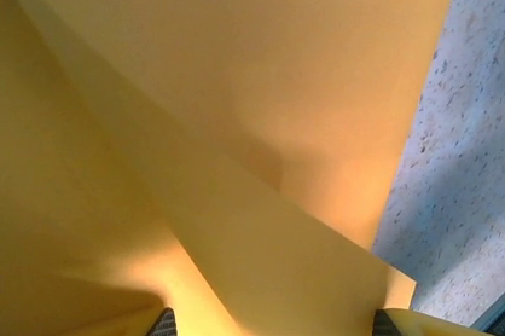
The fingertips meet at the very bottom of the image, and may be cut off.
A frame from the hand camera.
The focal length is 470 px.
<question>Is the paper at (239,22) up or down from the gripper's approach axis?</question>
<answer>Shift up.</answer>
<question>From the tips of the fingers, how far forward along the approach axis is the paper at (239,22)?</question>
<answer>0.6 centimeters or so.</answer>
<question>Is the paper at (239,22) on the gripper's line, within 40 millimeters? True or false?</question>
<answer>false</answer>
